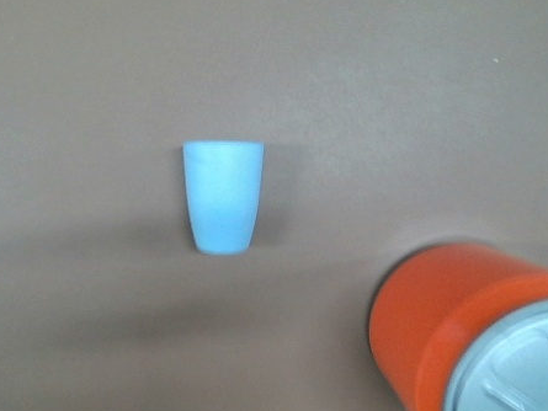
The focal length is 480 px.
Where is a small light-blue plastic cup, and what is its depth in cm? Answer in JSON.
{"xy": [222, 167], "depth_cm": 43.4}
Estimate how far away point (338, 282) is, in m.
0.522
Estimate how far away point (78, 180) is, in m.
0.509
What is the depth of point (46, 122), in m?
0.498
